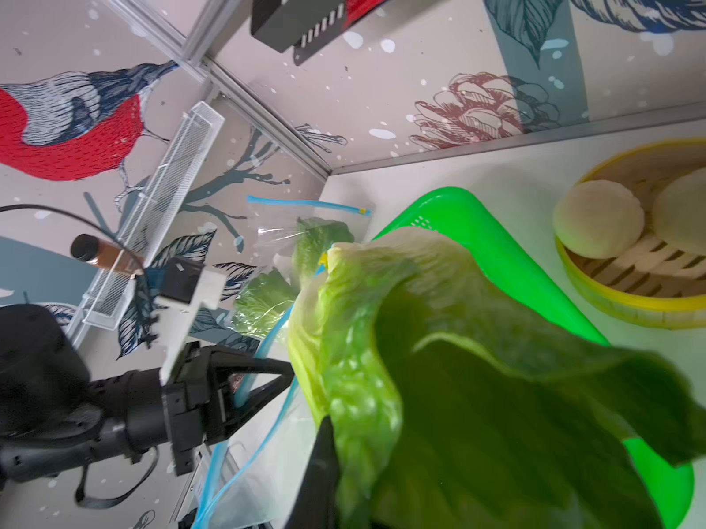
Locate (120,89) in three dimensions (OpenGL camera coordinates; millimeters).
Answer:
(-471, 329, -575)

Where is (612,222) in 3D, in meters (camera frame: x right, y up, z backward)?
(0.248, 0.037, -0.295)

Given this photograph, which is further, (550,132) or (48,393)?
(550,132)

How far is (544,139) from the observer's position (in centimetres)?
48.5

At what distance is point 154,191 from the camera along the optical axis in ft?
1.81

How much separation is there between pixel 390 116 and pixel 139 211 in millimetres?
549

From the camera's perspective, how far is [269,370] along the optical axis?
27.1 centimetres

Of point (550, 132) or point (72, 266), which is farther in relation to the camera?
point (72, 266)

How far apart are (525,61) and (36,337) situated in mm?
596

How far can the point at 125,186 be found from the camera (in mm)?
603

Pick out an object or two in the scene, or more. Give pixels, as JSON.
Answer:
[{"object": "cabbage", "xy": [488, 389]}]

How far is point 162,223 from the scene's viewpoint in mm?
590

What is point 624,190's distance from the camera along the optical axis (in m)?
0.30

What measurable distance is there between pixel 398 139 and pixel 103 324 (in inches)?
27.54

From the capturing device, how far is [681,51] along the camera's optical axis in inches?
13.77

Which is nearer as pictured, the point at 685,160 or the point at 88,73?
the point at 685,160

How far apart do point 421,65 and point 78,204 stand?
684 mm

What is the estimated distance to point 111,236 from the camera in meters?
0.60
